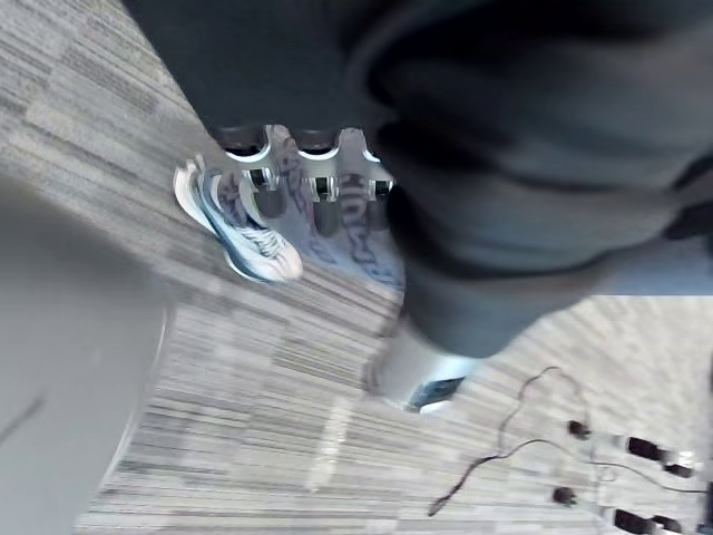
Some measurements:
Operator: Nearer to camera: the spot at 263,350, or the spot at 64,348?
Robot: the spot at 64,348
Operator: Give the depth of the spot at 220,118 relative to the camera.
Robot: 8.7 centimeters
Operator: How far back from the lens is the spot at 440,180?
Robot: 6.5 centimeters
Operator: Can you tell how far the spot at 482,96 is from the camera?
Robot: 5.2 centimeters
Operator: Please determine how far apart the spot at 482,96 and the spot at 277,203 are.
Robot: 17.7 centimeters
Operator: How far from the camera would you say the spot at 277,203 is?
Robot: 21.2 centimeters
Operator: distance camera the spot at 459,235
Robot: 7.5 centimeters
